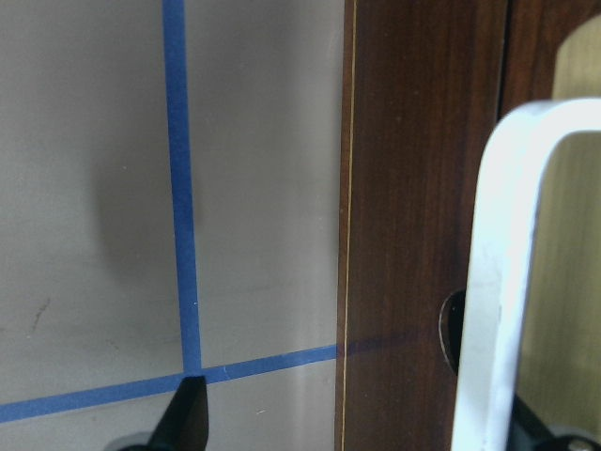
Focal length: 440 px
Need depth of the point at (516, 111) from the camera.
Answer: ~105 millimetres
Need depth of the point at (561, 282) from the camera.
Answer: ~120 millimetres
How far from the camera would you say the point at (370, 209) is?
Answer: ~224 millimetres
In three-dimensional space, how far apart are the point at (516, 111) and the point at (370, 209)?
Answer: ~122 millimetres
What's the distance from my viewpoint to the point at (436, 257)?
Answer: ~181 millimetres
